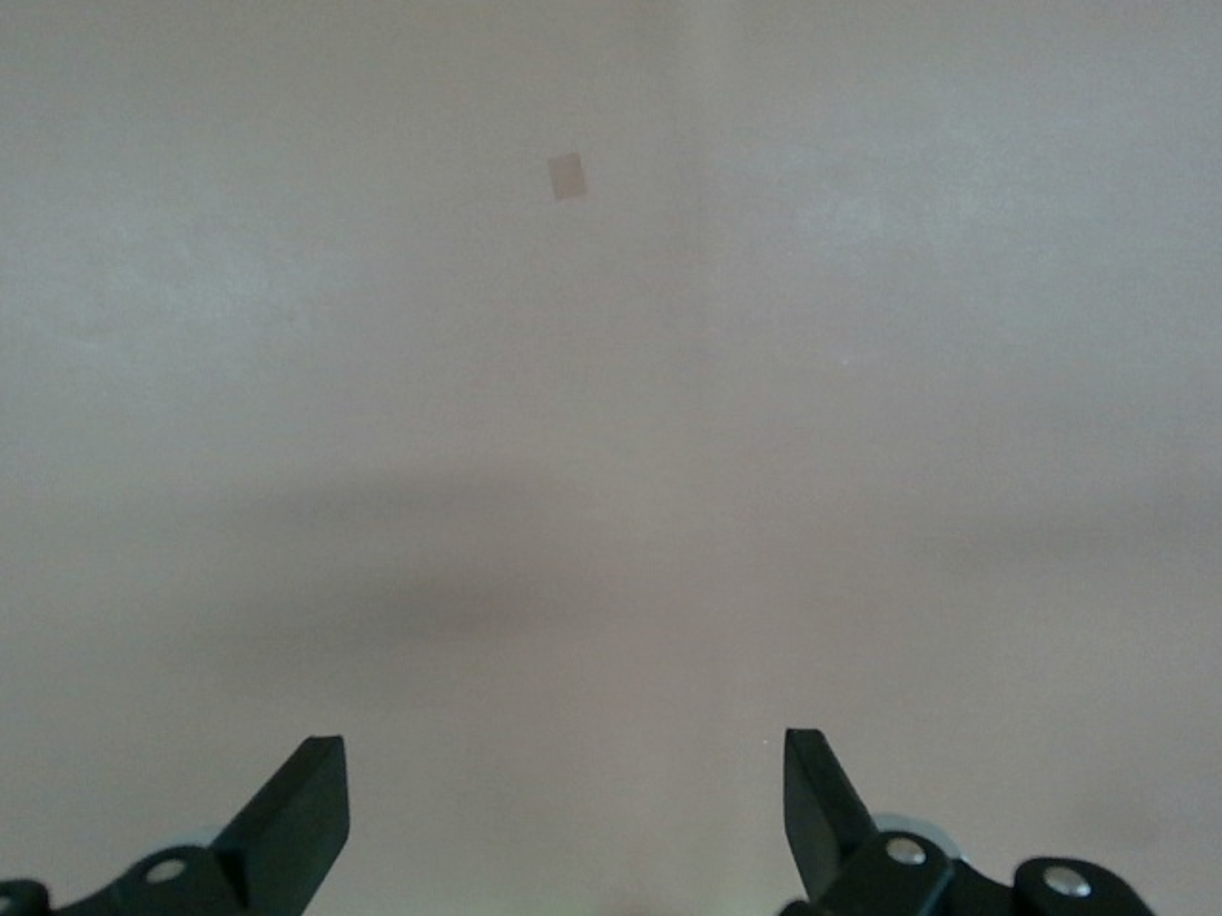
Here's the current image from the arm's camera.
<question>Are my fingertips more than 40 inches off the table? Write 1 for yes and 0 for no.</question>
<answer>0</answer>
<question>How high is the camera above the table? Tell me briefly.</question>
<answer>The camera is at 22.1 inches.</answer>
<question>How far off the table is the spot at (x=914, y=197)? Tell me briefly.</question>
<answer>It's 0.0 inches up.</answer>
